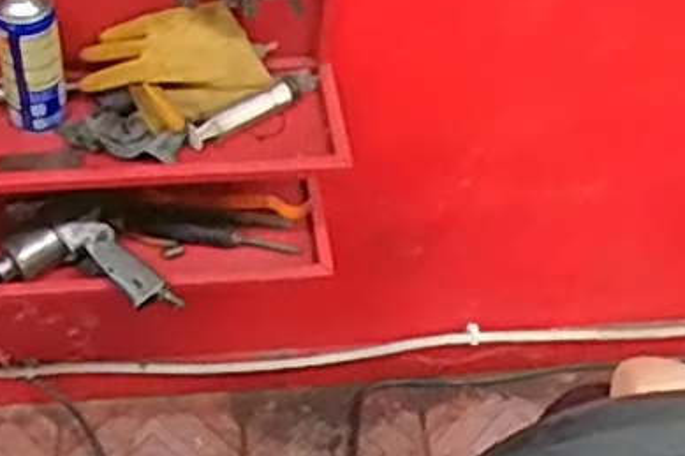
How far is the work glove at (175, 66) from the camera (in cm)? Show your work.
Edge pixels: (82, 92), (231, 12)
True size: about 18.1 cm
Size in pixels = sqrt((231 - 82)^2 + (92 - 12)^2) = 169 px
Focal length: about 1070 px
Distance from the camera = focal length * true size / size in pixels = 1070 * 18.1 / 169 = 114.6 cm
